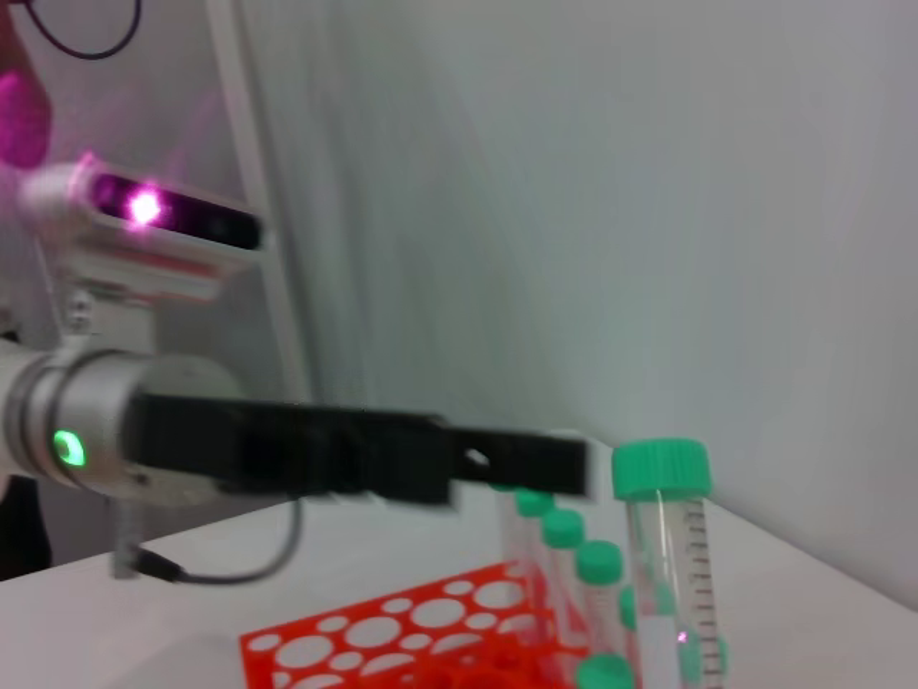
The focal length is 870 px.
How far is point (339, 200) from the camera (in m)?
1.203
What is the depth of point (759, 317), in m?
0.571
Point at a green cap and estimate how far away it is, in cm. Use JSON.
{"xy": [600, 563], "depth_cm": 36.2}
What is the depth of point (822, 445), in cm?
54.9
